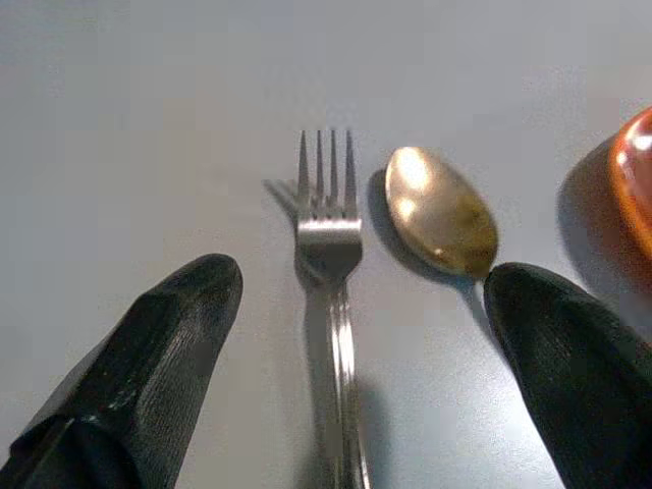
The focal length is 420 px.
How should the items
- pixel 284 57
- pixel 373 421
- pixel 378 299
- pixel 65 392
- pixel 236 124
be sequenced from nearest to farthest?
pixel 65 392 < pixel 373 421 < pixel 378 299 < pixel 236 124 < pixel 284 57

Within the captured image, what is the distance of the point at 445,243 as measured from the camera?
15.2 centimetres

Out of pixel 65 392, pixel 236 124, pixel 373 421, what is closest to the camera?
pixel 65 392

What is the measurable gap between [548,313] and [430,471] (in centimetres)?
6.6

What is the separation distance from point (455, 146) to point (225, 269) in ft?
0.451

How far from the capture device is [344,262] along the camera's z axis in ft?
0.497

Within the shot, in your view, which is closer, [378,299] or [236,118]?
[378,299]

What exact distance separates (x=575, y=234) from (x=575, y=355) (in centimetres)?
11.5

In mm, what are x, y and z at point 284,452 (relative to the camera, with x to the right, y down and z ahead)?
(-13, 60, 117)

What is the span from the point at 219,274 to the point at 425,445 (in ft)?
0.260

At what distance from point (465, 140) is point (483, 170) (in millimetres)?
21

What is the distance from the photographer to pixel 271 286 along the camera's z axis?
0.148 meters

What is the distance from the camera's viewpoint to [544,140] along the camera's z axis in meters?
0.199

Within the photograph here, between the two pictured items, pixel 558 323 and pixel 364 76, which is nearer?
pixel 558 323

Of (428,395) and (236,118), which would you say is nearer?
(428,395)

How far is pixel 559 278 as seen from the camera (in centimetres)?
8.6

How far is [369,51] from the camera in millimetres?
239

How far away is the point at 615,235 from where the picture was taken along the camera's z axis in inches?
6.58

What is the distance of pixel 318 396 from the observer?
0.127m

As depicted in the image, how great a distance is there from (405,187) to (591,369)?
0.107 metres

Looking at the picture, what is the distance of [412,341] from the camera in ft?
0.453

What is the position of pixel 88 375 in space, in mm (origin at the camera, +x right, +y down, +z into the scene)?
(-36, 19, 60)

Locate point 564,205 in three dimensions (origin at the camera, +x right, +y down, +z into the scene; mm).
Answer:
(101, -17, 176)
